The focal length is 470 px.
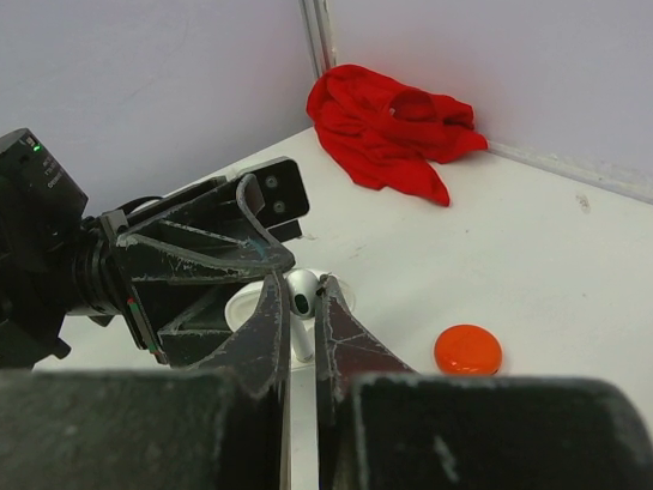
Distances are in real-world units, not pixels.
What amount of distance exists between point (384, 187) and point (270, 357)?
52.3cm

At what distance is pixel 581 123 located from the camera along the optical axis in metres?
0.49

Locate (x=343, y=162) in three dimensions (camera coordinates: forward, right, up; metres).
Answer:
(0.647, 0.023, 0.115)

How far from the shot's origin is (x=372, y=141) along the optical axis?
619mm

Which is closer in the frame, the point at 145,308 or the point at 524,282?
the point at 145,308

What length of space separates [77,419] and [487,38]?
58.7cm

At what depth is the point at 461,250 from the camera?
0.47 meters

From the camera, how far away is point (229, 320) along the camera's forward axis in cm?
16.9

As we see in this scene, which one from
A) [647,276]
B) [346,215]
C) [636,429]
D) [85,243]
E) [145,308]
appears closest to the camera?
[636,429]

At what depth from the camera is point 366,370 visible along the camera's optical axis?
7.7 cm

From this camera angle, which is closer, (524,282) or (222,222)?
(222,222)

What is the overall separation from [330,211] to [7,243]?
1.230 ft

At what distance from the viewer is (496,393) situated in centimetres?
3.5

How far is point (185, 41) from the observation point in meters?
0.67

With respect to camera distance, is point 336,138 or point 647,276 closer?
point 647,276

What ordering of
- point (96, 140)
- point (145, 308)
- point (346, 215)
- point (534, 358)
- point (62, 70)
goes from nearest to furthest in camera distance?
point (145, 308) < point (534, 358) < point (346, 215) < point (62, 70) < point (96, 140)

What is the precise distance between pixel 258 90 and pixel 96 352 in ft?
1.60

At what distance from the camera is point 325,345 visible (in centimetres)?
9.0

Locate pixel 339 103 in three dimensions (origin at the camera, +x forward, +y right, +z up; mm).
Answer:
(675, 19, 206)

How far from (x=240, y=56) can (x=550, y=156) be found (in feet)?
1.56

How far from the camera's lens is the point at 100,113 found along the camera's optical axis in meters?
0.64

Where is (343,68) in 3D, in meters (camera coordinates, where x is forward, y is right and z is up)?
(0.704, 0.025, 0.268)

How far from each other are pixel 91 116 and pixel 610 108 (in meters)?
0.64
